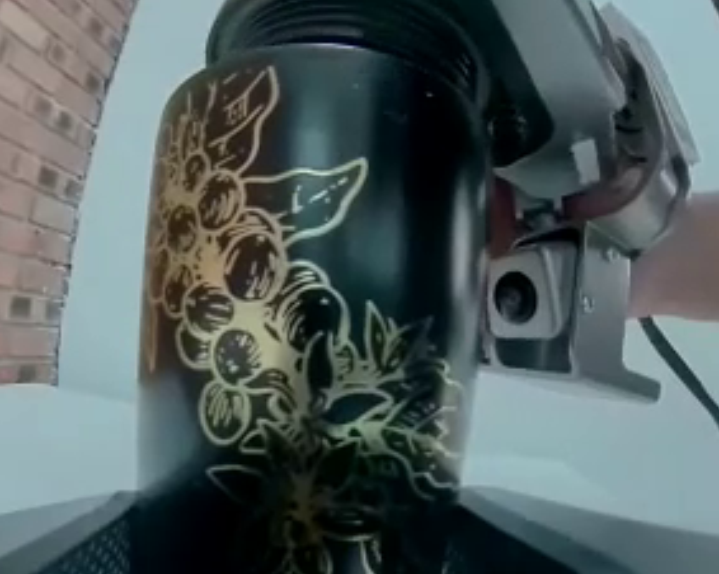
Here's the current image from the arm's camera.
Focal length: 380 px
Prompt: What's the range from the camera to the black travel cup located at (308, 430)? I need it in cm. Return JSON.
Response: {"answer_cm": 8}

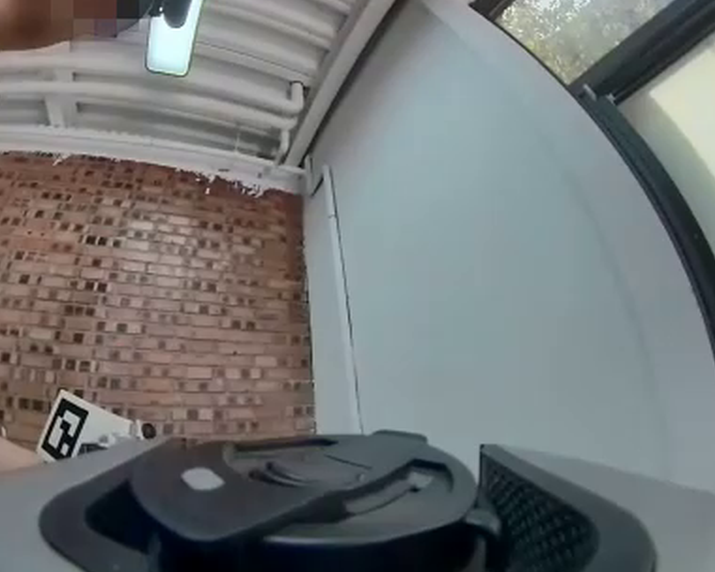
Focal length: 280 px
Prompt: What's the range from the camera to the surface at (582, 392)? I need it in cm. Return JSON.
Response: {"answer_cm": 41}

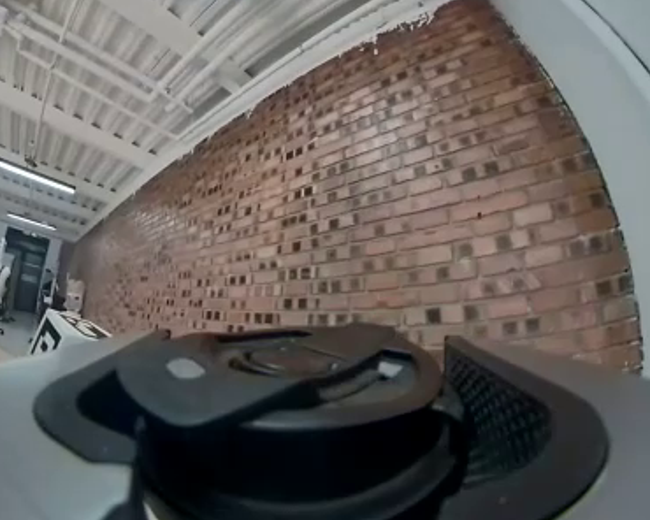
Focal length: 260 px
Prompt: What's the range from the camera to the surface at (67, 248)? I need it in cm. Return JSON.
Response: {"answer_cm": 343}

